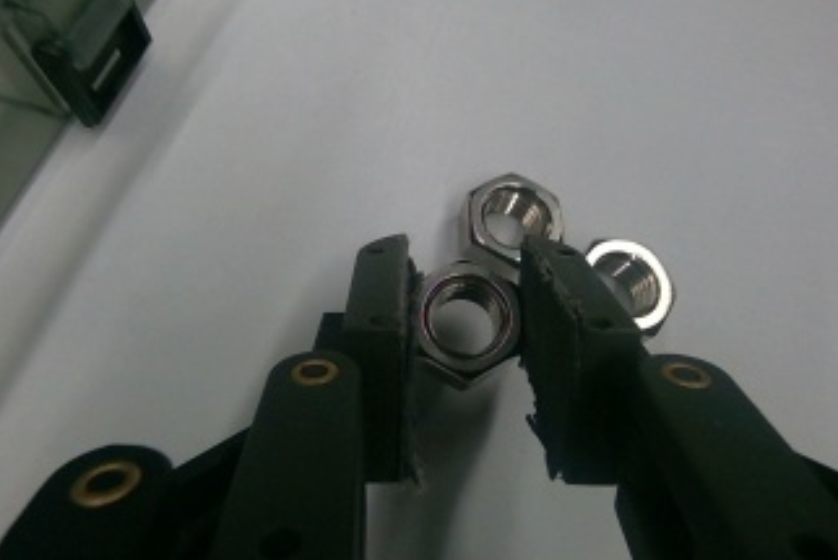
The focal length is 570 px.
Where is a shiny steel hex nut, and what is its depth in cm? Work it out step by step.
Position in the image: (625, 264)
Endpoints: (607, 240), (666, 316)
Apparent size = √((666 - 607)² + (316 - 240)²) = 96 px
Actual size ≈ 1.8 cm
Depth = focal length × actual size / apparent size = 570 × 1.8 / 96 = 10.7 cm
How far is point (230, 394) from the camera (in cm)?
11.2
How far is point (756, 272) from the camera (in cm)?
13.8
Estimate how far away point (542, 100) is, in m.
0.151
